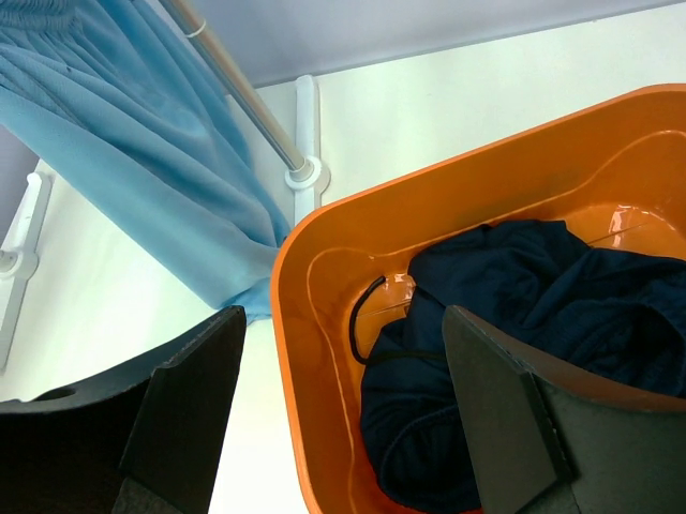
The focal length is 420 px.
closer one? pixel (60, 312) / pixel (140, 238) pixel (140, 238)
So how far away from us is pixel (105, 89) in this picture in mm? Number only. 308
Which is nearest the camera out of pixel (113, 66) and pixel (620, 21)? pixel (113, 66)
What depth does the camera see pixel (307, 245) at in mm? Number only. 369
From where this photo was taken, how far away is pixel (343, 307) in mm? Number only. 457
For the log: distance between pixel (60, 312) and pixel (140, 238) in mm? Number only. 404
Give an estimate of the distance between pixel (113, 66) and pixel (307, 245). Use mm. Number only. 239
